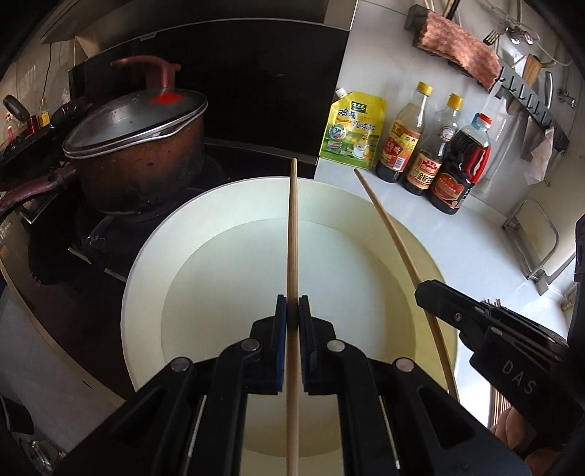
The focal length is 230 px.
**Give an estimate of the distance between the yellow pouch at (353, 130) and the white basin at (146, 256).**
About 46.4 centimeters.

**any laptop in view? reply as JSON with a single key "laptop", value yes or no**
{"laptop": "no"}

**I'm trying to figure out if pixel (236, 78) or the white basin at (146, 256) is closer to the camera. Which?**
The white basin at (146, 256).

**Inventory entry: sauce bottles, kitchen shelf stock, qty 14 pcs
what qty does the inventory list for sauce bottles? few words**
14 pcs

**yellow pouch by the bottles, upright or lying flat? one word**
Upright

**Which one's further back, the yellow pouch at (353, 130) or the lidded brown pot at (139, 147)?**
The yellow pouch.

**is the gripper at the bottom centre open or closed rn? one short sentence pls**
It is closed around a thin wooden stick.

